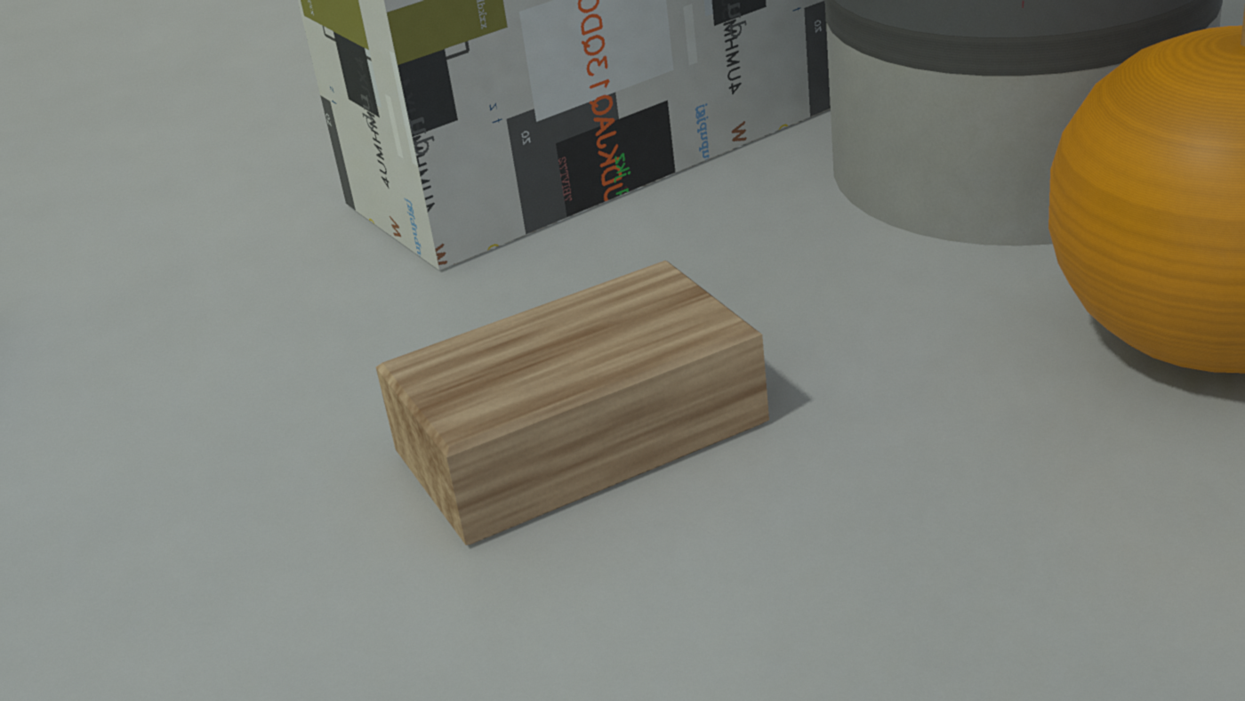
the point at x=306, y=682 depth (from camera): 9.6in
range the block located at x=573, y=398 to the point at x=306, y=682: 2.6in
farther one between the block located at x=573, y=398 and the point at x=934, y=34: The point at x=934, y=34
